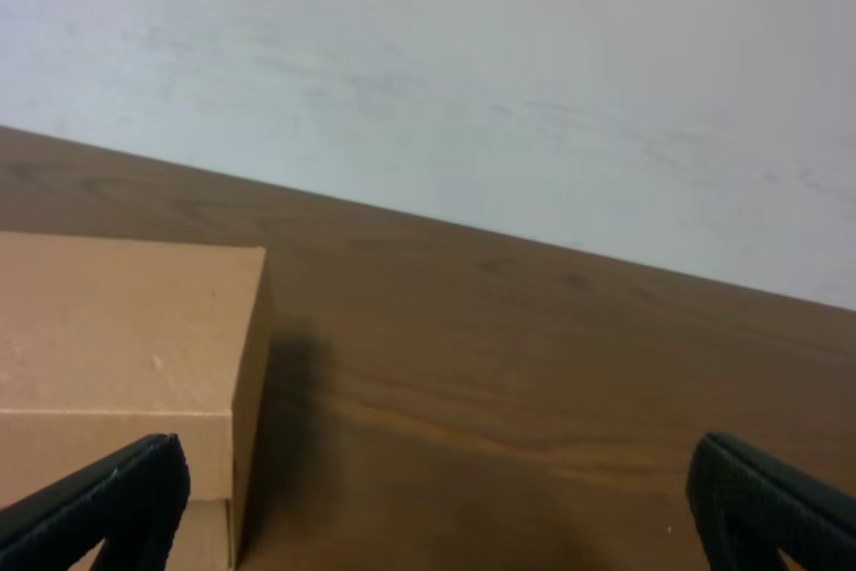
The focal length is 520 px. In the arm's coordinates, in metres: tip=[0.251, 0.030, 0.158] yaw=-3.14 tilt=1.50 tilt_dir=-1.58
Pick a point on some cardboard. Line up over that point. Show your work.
Cardboard: pixel (97, 335)
Where the gripper would land: below the picture
Offset right in the picture: about -0.128 m
Offset up in the picture: about 0.103 m
Picture right, in the arm's axes = (cos(yaw), sin(yaw)) = (cos(-3.14), sin(-3.14)) = (-1.000, -0.002)
Picture up, in the arm's axes = (-sin(yaw), cos(yaw)) = (0.002, -1.000)
Move = offset right * picture right + offset up * picture up = -0.128 * (-1.000, -0.002) + 0.103 * (0.002, -1.000) = (0.128, -0.103) m
Goal = tip + move = (0.251, 0.030) + (0.128, -0.103) = (0.379, -0.073) m
Length of the move = sqrt(0.128^2 + (-0.103)^2) = 0.164 m
Lined up already (within 0.02 m)? 0.164 >= 0.02, so no
